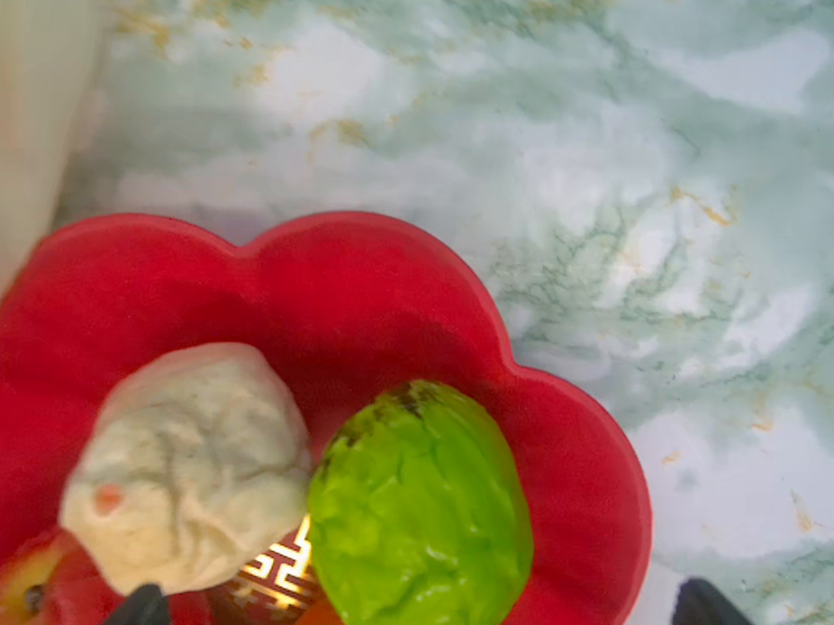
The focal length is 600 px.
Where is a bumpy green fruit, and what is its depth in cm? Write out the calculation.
Location: (421, 523)
Opposite edges: (310, 540), (525, 502)
Span in pixels = sqrt((525 - 310)^2 + (540 - 502)^2) = 218 px
Physical span: about 6.0 cm
Distance from the camera = focal length * physical span / span in pixels = 600 * 6.0 / 218 = 16.5 cm
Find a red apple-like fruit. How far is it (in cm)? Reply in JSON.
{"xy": [42, 602], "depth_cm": 16.8}
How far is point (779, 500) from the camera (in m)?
0.240
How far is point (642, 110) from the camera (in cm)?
22.6
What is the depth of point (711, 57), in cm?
22.7
